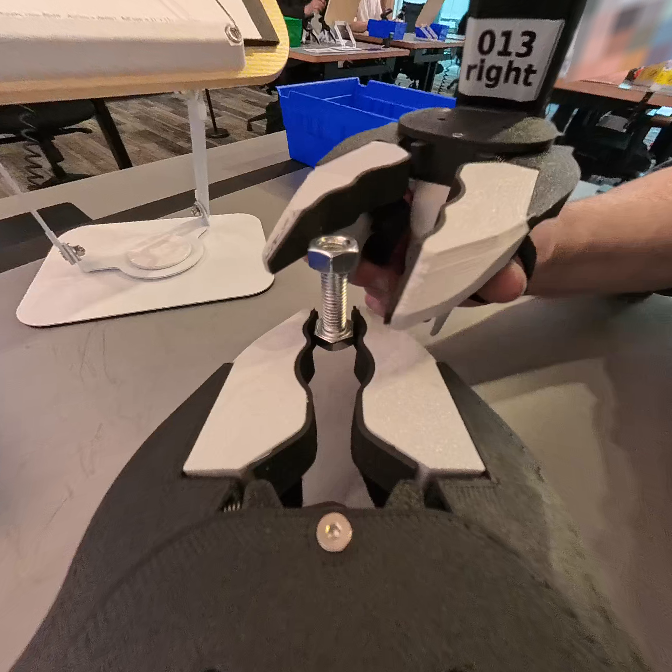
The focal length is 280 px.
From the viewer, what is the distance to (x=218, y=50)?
0.667 ft

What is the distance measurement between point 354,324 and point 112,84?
227mm

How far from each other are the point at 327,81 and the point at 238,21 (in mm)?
371

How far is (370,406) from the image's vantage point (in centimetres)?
7.8

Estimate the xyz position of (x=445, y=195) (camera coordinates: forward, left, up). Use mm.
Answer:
(141, -55, 70)

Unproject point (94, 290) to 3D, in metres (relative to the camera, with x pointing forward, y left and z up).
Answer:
(0.271, 0.232, 0.043)

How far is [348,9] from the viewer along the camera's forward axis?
79.66 inches

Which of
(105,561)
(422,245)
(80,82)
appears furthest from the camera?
(80,82)

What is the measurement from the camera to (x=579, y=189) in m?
0.520

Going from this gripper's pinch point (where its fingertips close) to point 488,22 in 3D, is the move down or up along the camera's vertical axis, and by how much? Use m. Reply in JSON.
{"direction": "up", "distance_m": 0.127}

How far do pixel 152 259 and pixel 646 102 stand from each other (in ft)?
5.851

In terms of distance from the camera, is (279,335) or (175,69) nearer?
(279,335)

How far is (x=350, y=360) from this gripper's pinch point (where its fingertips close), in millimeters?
104

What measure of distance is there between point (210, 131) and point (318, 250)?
363.6 cm

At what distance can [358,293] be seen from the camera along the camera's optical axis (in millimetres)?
297

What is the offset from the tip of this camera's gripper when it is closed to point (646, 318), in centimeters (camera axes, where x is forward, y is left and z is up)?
(15.5, -32.8, 0.7)

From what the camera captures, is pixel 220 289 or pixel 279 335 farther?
pixel 220 289

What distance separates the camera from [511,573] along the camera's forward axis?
0.044 m

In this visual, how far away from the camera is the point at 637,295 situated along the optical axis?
0.324 m

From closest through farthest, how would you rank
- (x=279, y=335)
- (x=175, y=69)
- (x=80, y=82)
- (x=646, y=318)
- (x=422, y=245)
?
(x=422, y=245) → (x=279, y=335) → (x=80, y=82) → (x=175, y=69) → (x=646, y=318)

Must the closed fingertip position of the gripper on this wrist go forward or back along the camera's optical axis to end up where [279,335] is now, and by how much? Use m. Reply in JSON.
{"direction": "back", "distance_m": 0.036}

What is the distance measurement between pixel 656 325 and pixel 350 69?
2662 millimetres

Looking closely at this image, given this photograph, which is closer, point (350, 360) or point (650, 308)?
point (350, 360)

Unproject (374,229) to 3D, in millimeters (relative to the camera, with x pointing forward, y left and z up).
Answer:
(147, -20, 56)

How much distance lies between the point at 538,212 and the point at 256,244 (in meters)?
0.304

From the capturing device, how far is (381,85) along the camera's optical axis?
53.6cm

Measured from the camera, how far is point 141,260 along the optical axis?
0.292m
